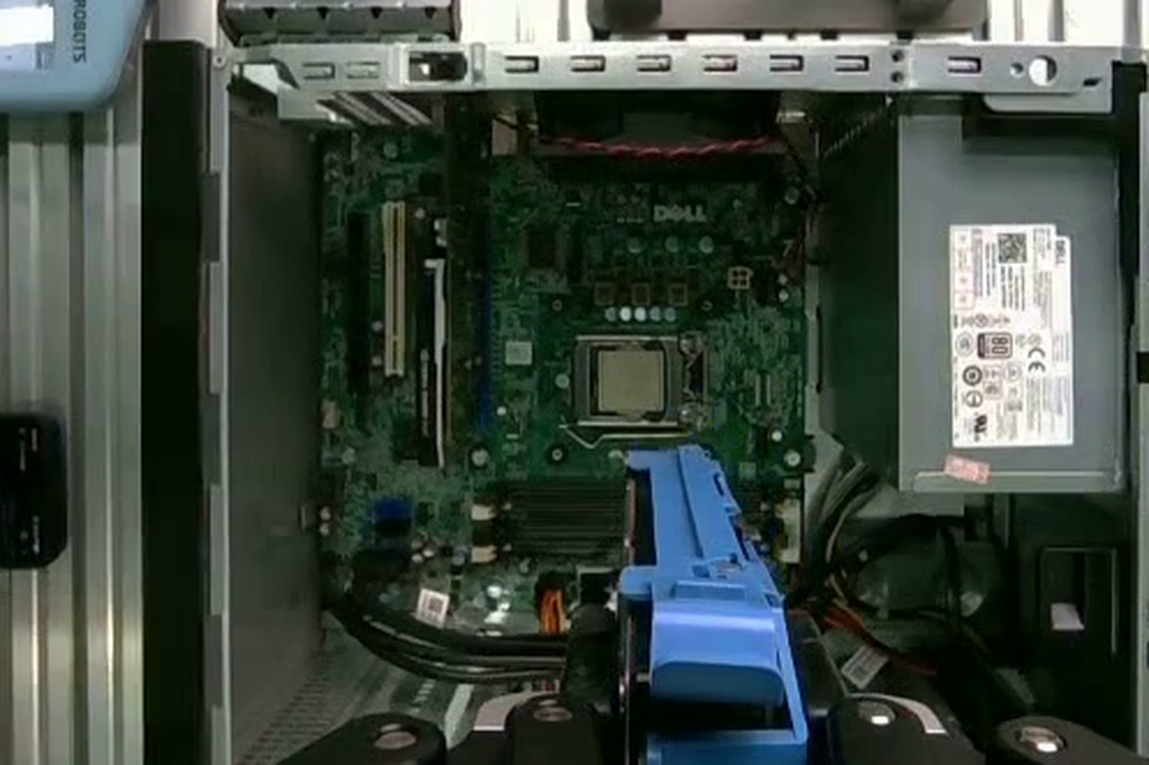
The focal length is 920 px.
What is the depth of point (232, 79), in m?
0.32
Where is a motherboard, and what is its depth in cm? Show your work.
Position in the image: (535, 317)
Opposite edges: (325, 374), (806, 377)
Apparent span = √((806 − 325)² + (377 − 374)²) = 481 px
Real span ≈ 24.1 cm
Distance = focal length × real span / apparent span = 920 × 24.1 / 481 = 46.1 cm
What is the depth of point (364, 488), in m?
0.46
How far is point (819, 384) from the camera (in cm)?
46.1
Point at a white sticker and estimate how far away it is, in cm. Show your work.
Position in the image: (1006, 266)
Opposite edges: (1010, 225), (1010, 447)
Apparent span = 447 − 225 = 222 px
Real span ≈ 7.7 cm
Distance = focal length × real span / apparent span = 920 × 7.7 / 222 = 31.9 cm
